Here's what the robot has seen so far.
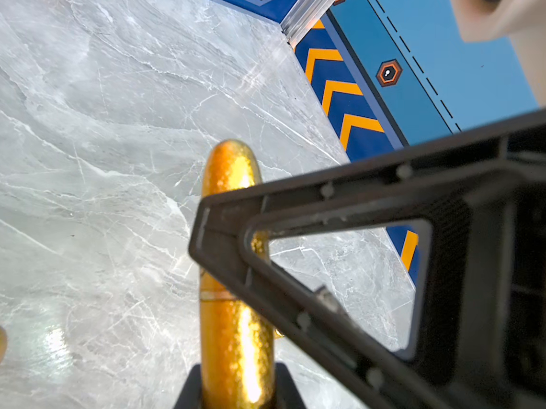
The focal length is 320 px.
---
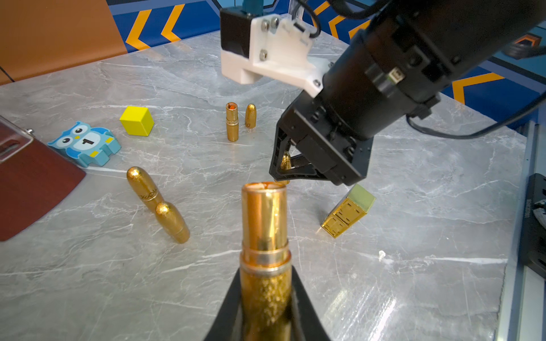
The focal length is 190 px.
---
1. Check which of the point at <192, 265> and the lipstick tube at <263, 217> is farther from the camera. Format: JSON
{"answer": "point at <192, 265>"}
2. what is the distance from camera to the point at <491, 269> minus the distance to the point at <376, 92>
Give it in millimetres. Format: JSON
{"answer_mm": 132}
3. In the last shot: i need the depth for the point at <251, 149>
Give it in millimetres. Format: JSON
{"answer_mm": 306}
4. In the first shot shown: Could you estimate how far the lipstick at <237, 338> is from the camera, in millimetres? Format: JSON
{"answer_mm": 77}
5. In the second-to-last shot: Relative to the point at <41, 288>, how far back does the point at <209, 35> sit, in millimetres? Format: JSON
{"answer_mm": 266}
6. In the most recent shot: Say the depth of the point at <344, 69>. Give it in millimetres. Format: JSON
{"answer_mm": 121}
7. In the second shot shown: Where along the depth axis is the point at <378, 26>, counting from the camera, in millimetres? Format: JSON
{"answer_mm": 106}
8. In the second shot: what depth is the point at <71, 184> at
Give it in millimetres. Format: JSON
{"answer_mm": 234}
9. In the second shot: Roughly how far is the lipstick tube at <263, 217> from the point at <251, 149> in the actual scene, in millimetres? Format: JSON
{"answer_mm": 248}
